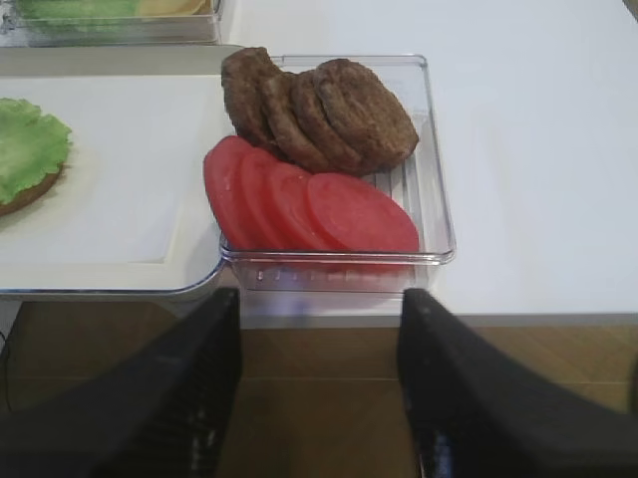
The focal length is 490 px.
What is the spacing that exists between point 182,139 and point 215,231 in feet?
0.331

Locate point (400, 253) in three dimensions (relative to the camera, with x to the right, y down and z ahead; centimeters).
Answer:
(4.4, 1.6, 27.2)

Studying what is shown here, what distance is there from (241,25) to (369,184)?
0.868 feet

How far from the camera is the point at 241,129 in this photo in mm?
312

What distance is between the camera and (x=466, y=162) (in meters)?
0.377

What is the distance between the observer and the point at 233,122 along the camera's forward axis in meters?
0.312

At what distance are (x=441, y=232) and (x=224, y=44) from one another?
28.3cm

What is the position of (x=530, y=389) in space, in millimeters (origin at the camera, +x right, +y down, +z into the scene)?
(31, 24, 72)

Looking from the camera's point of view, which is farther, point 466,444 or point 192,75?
point 192,75

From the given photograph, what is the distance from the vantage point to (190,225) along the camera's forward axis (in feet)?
1.108

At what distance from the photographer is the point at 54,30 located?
17.11 inches

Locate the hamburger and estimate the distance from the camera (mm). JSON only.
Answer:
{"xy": [29, 192], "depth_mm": 339}

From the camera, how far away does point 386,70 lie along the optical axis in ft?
1.238

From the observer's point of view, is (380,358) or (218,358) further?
(380,358)

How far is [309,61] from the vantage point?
1.253 feet

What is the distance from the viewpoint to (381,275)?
0.960 ft

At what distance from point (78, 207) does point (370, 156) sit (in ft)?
0.689

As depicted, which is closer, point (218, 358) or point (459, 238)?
point (218, 358)
